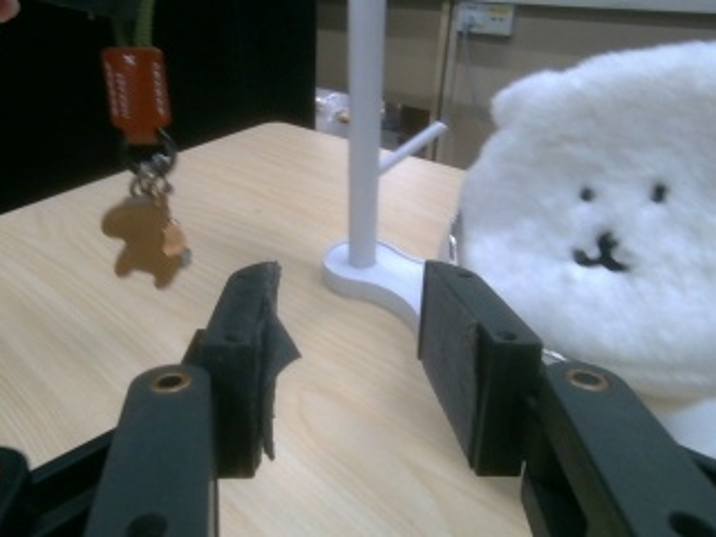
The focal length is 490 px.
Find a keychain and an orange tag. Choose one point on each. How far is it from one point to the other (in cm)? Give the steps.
Keychain: at (139, 222), depth ~ 22.7 cm
Orange tag: at (133, 63), depth ~ 20.2 cm
Difference across the image ~ 6.4 cm
Depth difference = 22.7 - 20.2 = 2.5 cm
Distance = sqrt(difference across the image**2 + depth difference**2) = sqrt(6.4**2 + 2.5**2) = 6.9 cm
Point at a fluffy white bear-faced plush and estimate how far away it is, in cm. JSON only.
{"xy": [620, 240], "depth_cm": 18.4}
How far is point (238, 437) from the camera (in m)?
0.076
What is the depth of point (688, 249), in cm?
16.5
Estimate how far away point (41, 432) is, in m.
0.250
